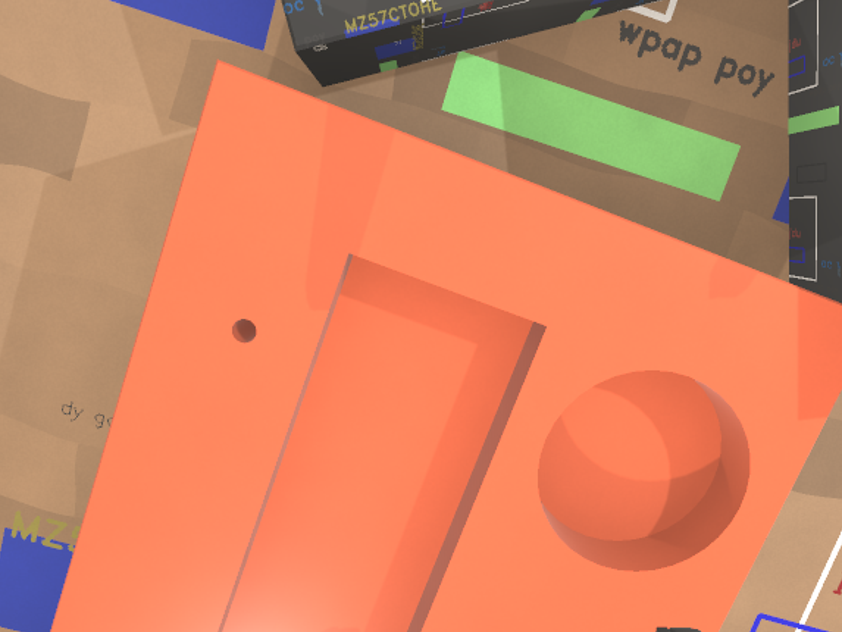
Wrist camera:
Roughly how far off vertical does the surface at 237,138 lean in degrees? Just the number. 90
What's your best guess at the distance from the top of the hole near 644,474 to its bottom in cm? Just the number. 1.4
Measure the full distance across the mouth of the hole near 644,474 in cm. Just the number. 4.9
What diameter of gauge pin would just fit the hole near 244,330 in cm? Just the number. 0.5
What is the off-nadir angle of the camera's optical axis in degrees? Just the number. 10
